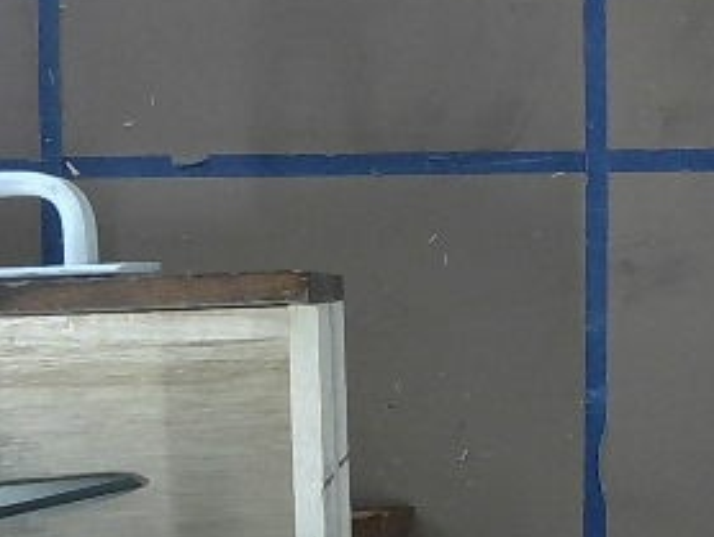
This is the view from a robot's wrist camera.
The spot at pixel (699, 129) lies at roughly 518 mm from the camera.
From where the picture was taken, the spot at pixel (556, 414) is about 528 mm away.
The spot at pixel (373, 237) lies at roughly 535 mm from the camera.
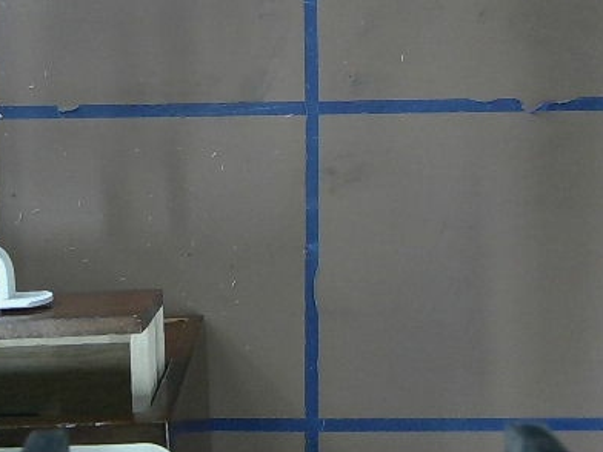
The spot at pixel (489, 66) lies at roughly 535 mm from the camera.
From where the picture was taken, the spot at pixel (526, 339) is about 559 mm away.
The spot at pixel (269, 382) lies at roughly 548 mm from the camera.
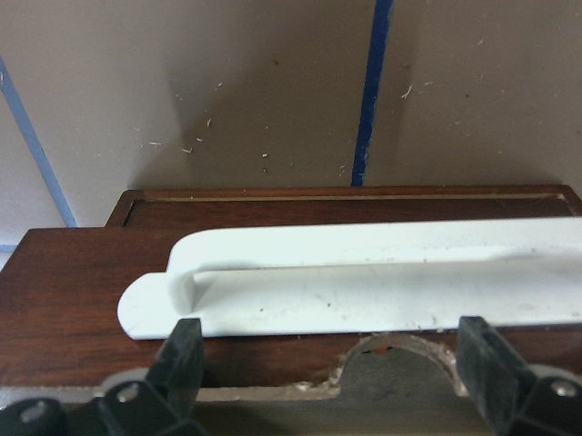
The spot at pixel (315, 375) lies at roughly 158 mm from the camera.
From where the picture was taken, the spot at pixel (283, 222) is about 303 mm away.
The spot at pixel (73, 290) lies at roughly 197 mm from the camera.
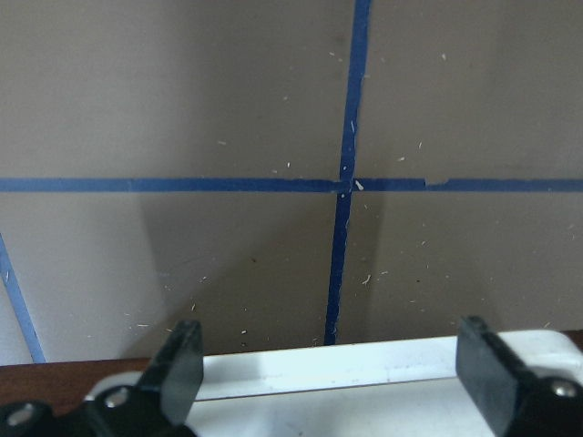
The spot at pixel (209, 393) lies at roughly 214 mm from the camera.
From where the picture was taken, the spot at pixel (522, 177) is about 293 mm away.
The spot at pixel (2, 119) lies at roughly 253 mm from the camera.
